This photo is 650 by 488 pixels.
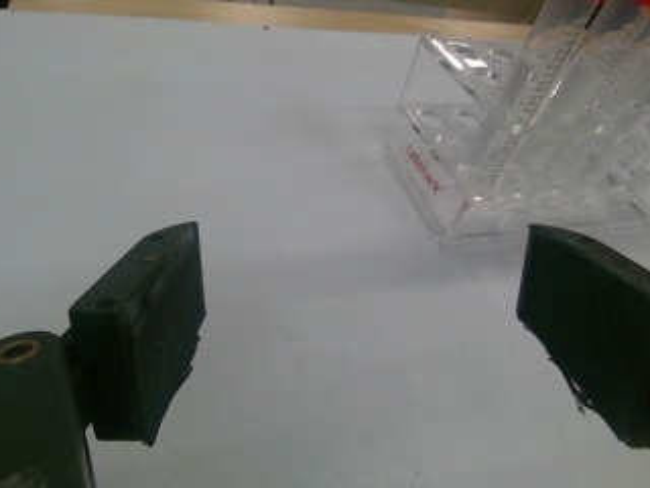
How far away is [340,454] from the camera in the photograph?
0.15 metres

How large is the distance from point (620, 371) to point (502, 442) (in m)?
0.10

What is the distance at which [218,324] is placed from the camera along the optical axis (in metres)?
0.17

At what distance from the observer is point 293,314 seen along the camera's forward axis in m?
0.18

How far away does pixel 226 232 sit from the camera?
0.20 meters

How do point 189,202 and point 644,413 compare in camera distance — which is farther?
point 189,202

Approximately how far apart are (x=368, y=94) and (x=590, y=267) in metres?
0.26

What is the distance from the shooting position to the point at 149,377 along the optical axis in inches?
2.72

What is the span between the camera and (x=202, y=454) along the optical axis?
138 millimetres

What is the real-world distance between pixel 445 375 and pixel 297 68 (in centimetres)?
24.5

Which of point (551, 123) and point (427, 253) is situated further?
point (427, 253)

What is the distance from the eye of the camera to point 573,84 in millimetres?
179

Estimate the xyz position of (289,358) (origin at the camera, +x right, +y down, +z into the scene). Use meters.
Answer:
(-0.014, 0.043, 0.167)

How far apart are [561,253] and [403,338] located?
0.10 meters

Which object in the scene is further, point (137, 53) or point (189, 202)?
point (137, 53)

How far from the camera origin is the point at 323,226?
0.718 feet

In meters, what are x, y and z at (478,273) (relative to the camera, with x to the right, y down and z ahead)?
(0.075, 0.014, 0.217)

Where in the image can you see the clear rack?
[557, 143]
